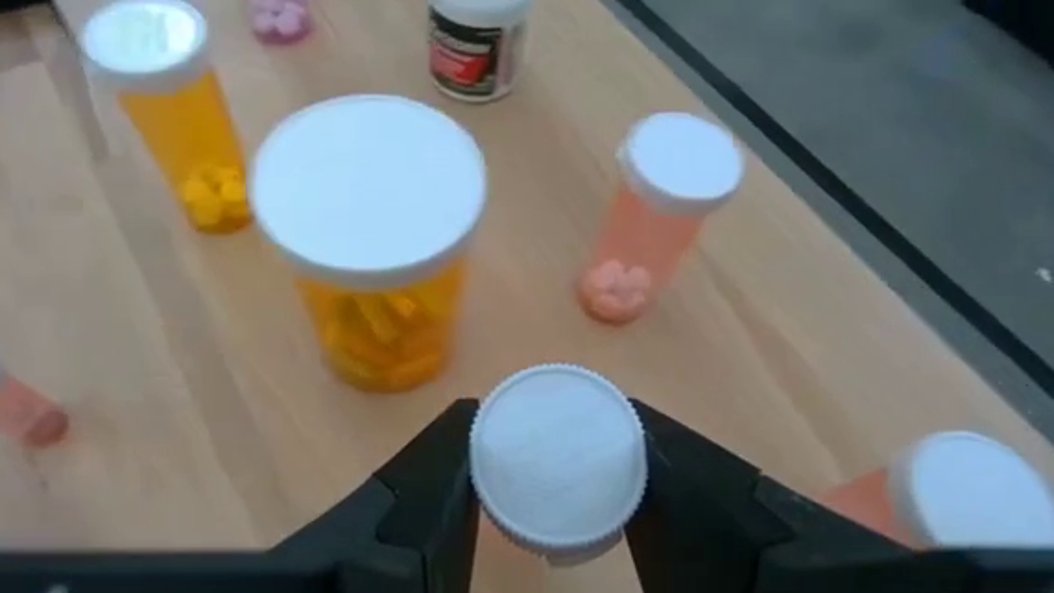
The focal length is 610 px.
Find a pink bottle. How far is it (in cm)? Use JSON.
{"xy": [678, 150], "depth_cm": 13.5}
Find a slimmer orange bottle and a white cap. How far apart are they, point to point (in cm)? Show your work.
Slimmer orange bottle: pixel (146, 36), depth ≈ 13.3 cm
White cap: pixel (368, 178), depth ≈ 11.5 cm
Offset in the image plane ≈ 6.5 cm
Depth offset = 13.3 - 11.5 = 1.8 cm
Straight-line distance = sqrt(offset in the image plane^2 + depth offset^2) = sqrt(6.5^2 + 1.8^2) = 6.7 cm
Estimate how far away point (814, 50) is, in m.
1.701
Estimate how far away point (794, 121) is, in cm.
155.5
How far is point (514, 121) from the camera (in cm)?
21.7
